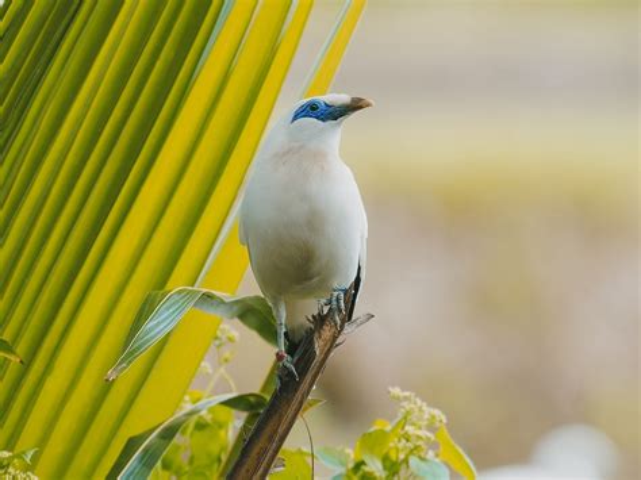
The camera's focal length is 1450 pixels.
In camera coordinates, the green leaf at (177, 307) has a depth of 91.4 centimetres.
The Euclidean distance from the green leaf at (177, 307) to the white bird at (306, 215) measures 12.7 centimetres.
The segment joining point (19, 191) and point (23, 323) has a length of 9.4 centimetres.
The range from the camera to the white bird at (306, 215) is 99.2 centimetres.
